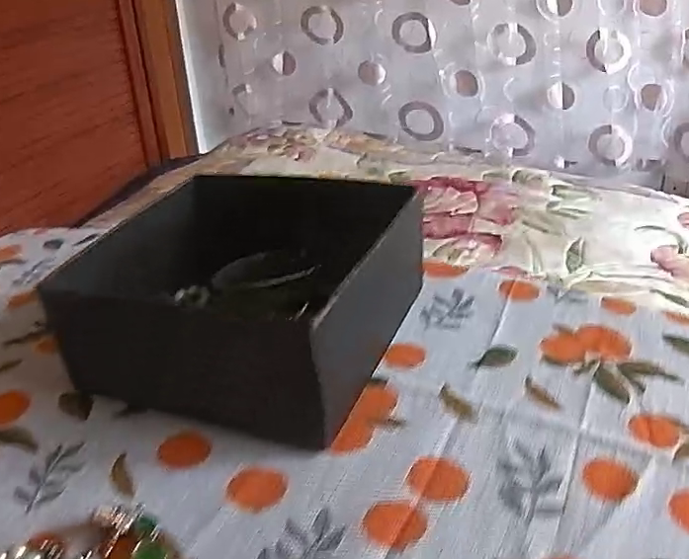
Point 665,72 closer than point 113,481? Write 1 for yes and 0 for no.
0
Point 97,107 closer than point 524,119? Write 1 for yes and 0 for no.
1
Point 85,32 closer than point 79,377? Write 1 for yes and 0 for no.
0
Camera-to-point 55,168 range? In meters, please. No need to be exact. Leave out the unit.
1.11
